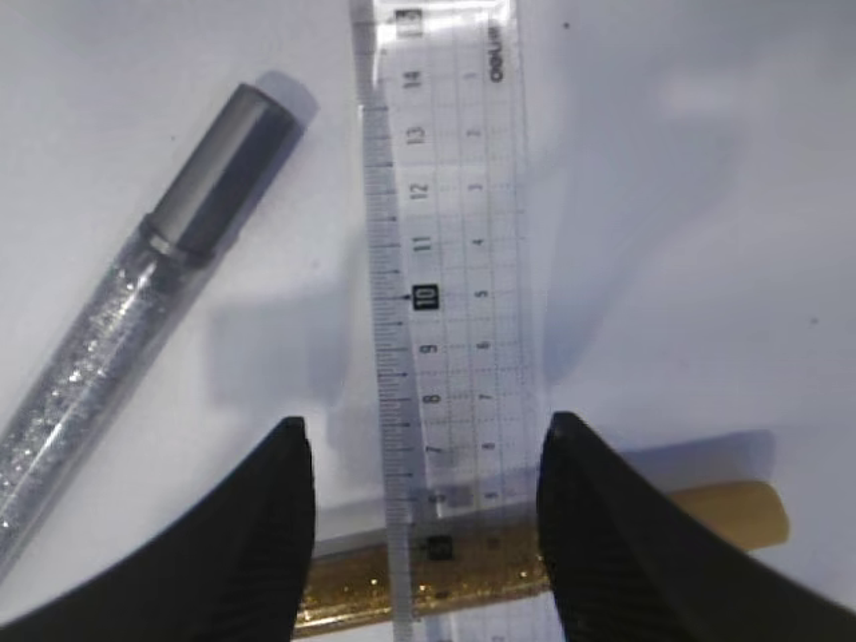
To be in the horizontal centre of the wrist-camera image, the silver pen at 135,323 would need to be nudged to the right.
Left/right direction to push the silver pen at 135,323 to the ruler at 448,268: right.
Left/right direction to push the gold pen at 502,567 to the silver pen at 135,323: left.
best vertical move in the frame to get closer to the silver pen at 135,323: up
